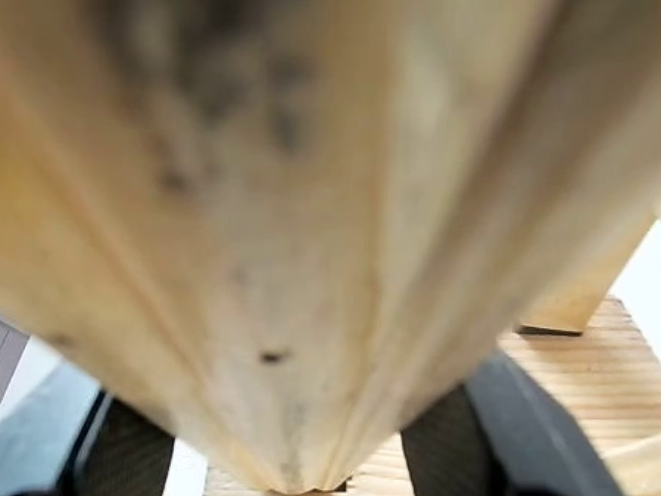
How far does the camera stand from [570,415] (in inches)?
2.47

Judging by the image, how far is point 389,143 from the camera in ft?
0.121

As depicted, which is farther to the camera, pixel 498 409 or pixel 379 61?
pixel 498 409

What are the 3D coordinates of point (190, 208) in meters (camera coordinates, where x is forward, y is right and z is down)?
(0.039, -0.012, -0.004)

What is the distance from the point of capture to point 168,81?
3.3 centimetres

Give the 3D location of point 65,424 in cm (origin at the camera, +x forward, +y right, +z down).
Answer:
(5.8, -3.6, 2.4)

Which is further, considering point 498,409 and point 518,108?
point 498,409

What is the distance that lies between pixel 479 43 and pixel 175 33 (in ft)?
0.071

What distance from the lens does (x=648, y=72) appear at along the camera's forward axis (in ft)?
0.121

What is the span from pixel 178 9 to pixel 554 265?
4.4cm

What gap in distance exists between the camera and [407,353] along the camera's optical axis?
6.1 cm

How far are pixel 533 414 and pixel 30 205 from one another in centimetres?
6.5

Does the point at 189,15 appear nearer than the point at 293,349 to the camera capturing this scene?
Yes

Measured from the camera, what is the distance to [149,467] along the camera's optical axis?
0.071 m

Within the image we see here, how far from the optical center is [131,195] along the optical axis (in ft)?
0.124

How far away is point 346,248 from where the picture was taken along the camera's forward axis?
1.73 inches

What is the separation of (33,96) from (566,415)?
0.233ft

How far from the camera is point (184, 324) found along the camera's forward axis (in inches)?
2.01

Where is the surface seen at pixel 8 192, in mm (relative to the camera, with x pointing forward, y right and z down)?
(37, -27, -5)

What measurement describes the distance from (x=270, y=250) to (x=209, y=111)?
0.047 ft
